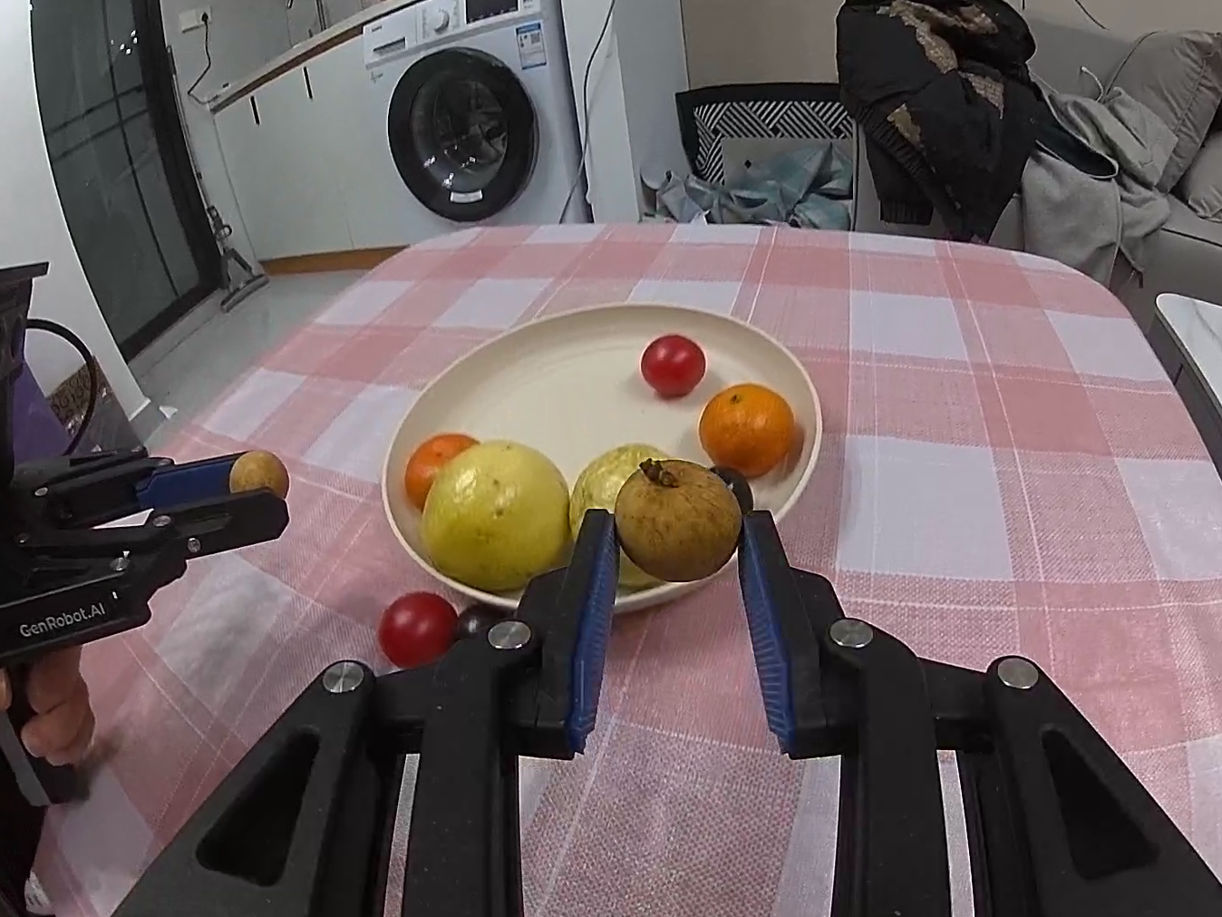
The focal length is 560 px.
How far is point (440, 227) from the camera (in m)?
1.513
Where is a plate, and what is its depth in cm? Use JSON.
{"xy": [561, 387], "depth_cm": 29.9}
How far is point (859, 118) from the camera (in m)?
0.790
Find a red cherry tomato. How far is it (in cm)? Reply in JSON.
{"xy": [673, 363], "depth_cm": 27.1}
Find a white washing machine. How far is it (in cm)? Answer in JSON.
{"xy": [470, 81], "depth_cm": 115.8}
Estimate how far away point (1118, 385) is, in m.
0.256
